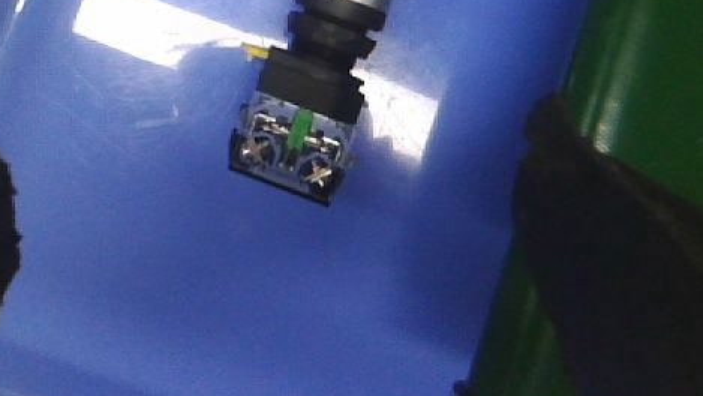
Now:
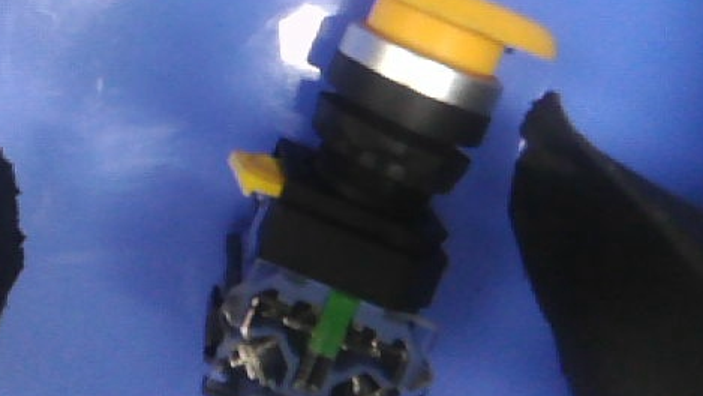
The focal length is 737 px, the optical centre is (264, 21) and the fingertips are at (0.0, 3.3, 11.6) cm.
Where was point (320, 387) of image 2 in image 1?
[293, 166]
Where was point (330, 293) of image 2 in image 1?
[297, 110]
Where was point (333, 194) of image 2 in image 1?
[298, 56]
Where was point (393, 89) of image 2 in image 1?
out of view
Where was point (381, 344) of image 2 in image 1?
[327, 139]
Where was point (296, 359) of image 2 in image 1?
[279, 150]
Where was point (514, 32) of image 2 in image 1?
out of view
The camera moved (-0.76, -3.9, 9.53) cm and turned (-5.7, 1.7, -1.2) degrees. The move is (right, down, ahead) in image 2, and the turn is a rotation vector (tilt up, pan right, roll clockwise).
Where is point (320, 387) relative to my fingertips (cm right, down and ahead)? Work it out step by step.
Same point in image 1: (293, 166)
Lens distortion: small
With the camera's turn undone = (293, 166) rotated by (5.7, -1.7, 1.2) degrees = (269, 91)
Parallax in y = 91 - 387 = -296 px
Pixels from centre = 91 - 21 = 70 px
Depth = (focal length * move down - pixels from centre * move ahead) / parallax = (737 * (-3.9) - 70 * 9.53) / (-296) = (-2874.3 - 667.1) / (-296) = -3541.4 / (-296) = 12.0 cm
Right of the camera = (x - centre x) * depth / focal length = (320 - 264) * 12.0 / 737 = 0.9 cm
Down from the camera = (y - centre y) * depth / focal length = (387 - 21) * 12.0 / 737 = 6.0 cm
From the fingertips = (right, down, depth) - fingertips = (0.9, 6.0, 12.0) - (0.0, 3.3, 11.6) = (0.9, 2.7, 0.4) cm
If I closed now, would that point be between the fingertips? no
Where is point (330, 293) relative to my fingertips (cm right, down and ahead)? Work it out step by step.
Same point in image 1: (297, 110)
Lens distortion: small
With the camera's turn undone = (297, 110) rotated by (5.7, -1.7, 1.2) degrees = (274, 37)
Parallax in y = 37 - 293 = -256 px
Pixels from centre = 37 - 21 = 16 px
Depth = (focal length * move down - pixels from centre * move ahead) / parallax = (737 * (-3.9) - 16 * 9.53) / (-256) = (-2874.3 - 152.48) / (-256) = -3026.78 / (-256) = 11.8 cm
Right of the camera = (x - centre x) * depth / focal length = (330 - 264) * 11.8 / 737 = 1.1 cm
Down from the camera = (y - centre y) * depth / focal length = (293 - 21) * 11.8 / 737 = 4.4 cm
From the fingertips = (right, down, depth) - fingertips = (1.1, 4.4, 11.8) - (0.0, 3.3, 11.6) = (1.1, 1.1, 0.2) cm
If I closed now, would that point be between the fingertips? yes
